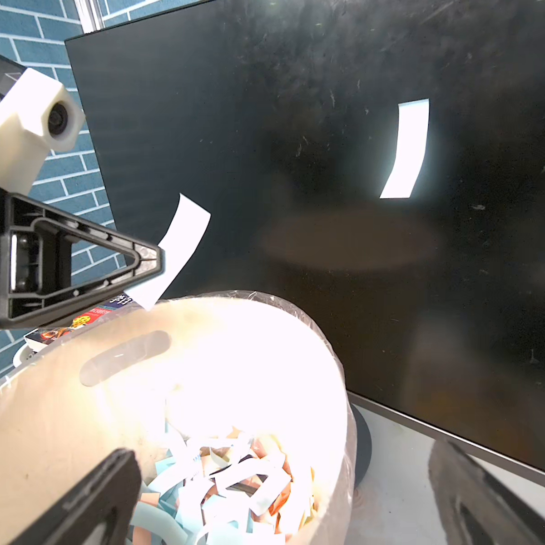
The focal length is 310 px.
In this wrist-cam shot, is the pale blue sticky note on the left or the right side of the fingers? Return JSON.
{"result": "right"}
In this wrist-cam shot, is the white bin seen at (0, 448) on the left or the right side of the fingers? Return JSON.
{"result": "left"}
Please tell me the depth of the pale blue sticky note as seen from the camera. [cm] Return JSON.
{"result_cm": 22.6}
